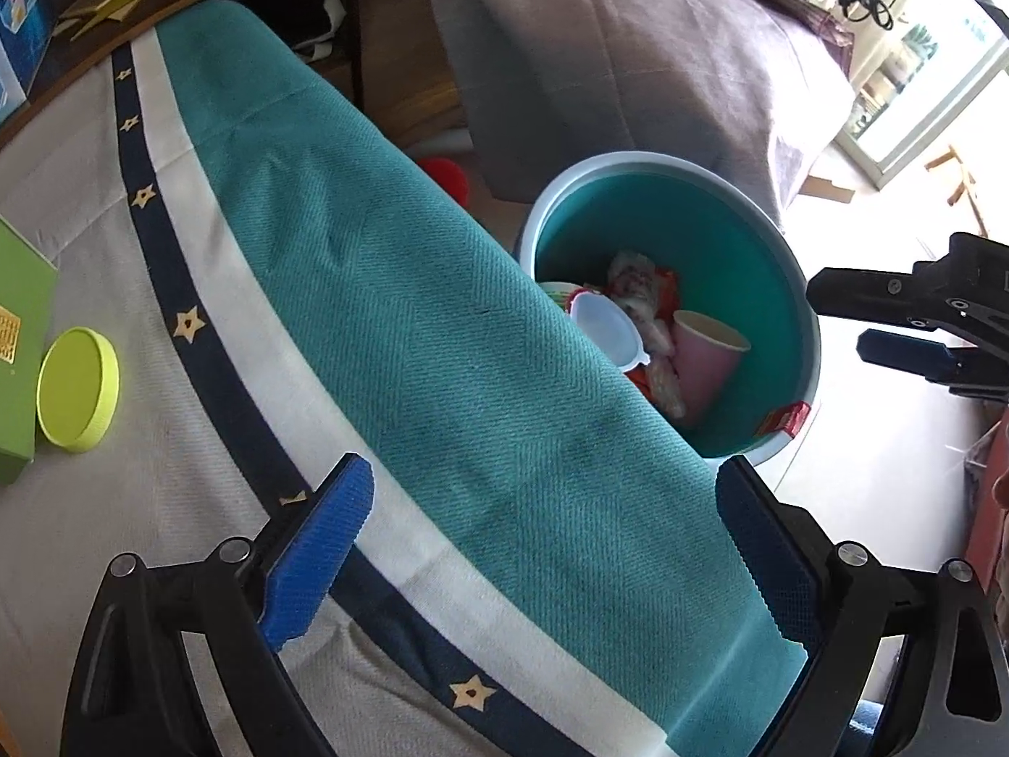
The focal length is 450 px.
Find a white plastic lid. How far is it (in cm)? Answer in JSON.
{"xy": [600, 319], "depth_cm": 32.0}
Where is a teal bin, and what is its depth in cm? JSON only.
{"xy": [664, 208], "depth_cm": 35.0}
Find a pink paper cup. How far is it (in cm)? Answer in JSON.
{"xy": [708, 348], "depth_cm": 32.9}
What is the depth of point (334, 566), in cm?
8.6
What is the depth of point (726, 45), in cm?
33.6
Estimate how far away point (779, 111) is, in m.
0.339
